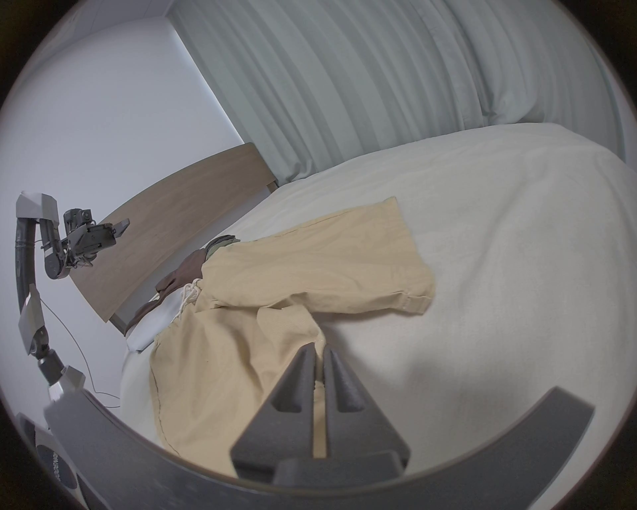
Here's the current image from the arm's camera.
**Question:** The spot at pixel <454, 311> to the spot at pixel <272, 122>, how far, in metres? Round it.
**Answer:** 1.43 metres

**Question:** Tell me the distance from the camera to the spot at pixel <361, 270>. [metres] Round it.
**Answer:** 0.14 metres

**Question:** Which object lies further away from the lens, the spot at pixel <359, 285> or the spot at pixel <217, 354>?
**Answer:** The spot at pixel <217, 354>

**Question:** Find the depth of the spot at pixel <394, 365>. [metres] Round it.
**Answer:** 0.09 metres

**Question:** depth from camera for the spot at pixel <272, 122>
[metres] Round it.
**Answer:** 1.03 metres

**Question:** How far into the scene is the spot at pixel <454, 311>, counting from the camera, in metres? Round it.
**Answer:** 0.10 metres

